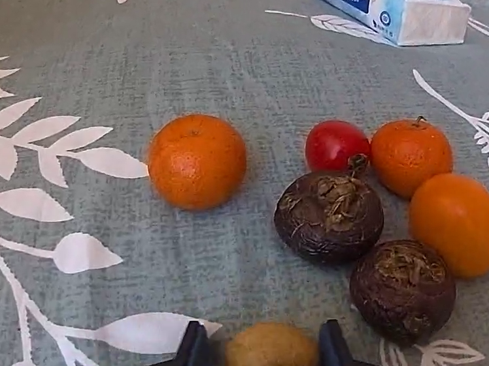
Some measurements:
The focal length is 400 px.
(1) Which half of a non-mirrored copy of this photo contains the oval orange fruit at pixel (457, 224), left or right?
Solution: right
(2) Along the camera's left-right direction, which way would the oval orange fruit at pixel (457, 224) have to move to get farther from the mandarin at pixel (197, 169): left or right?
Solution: right
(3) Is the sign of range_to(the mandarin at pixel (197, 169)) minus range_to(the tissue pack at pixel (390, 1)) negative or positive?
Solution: negative
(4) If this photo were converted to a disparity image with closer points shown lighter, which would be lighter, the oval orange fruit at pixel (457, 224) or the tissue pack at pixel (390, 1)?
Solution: the oval orange fruit
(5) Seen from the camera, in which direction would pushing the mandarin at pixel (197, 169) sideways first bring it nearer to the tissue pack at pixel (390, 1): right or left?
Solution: right
